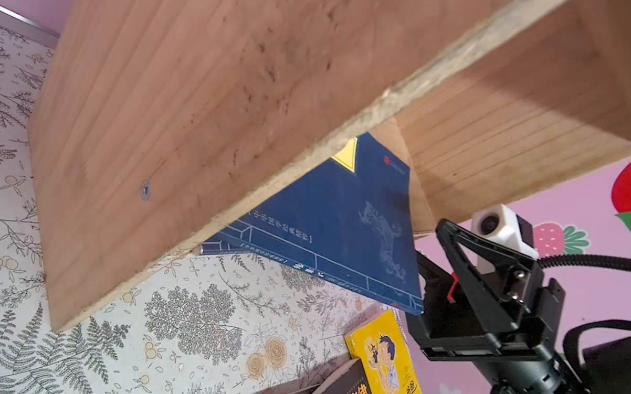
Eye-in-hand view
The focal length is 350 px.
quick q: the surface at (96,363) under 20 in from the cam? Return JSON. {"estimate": true}
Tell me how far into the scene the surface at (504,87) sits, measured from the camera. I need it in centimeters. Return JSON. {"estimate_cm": 42.9}
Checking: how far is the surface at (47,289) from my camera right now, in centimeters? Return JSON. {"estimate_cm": 28.7}
